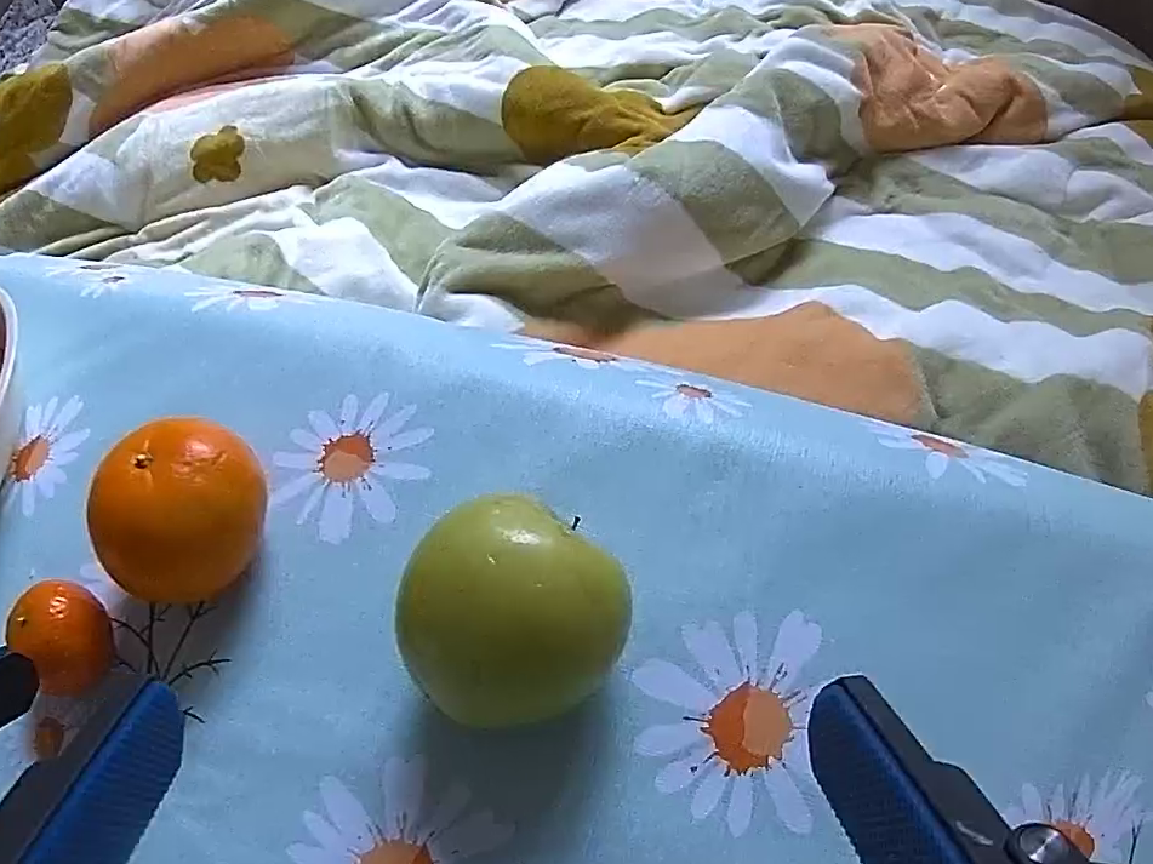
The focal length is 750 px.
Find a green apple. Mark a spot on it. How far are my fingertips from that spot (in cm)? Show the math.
Where the fingertips would meet: pixel (495, 679), depth ≈ 12.9 cm
Green apple: pixel (512, 611), depth ≈ 15.3 cm
Ahead = object depth - fingertip depth = 15.3 - 12.9 = 2.4 cm
Right of the fingertips ≈ 0.4 cm
Down from the fingertips ≈ -0.8 cm
Distance = sqrt(ahead^2 + right^2 + down^2) = sqrt(2.4^2 + 0.4^2 + (-0.8)^2) = 2.6 cm
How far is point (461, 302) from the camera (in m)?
0.44
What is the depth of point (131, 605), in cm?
22.7
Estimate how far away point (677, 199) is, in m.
0.44
